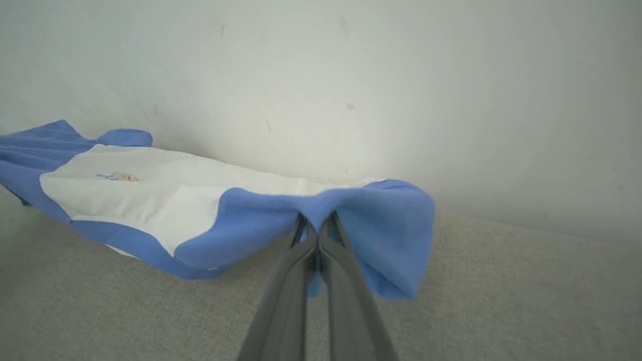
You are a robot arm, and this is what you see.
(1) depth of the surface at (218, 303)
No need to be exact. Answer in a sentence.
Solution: Measured from the camera, the surface at (218, 303) is 0.19 metres away.
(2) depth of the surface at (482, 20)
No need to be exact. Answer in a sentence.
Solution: Measured from the camera, the surface at (482, 20) is 0.21 metres away.
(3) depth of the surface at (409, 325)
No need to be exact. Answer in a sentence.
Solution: Measured from the camera, the surface at (409, 325) is 0.17 metres away.
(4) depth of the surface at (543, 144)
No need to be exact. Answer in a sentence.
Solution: Measured from the camera, the surface at (543, 144) is 0.27 metres away.
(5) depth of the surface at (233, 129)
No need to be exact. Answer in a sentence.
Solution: Measured from the camera, the surface at (233, 129) is 0.39 metres away.
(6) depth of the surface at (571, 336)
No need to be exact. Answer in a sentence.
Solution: Measured from the camera, the surface at (571, 336) is 0.16 metres away.
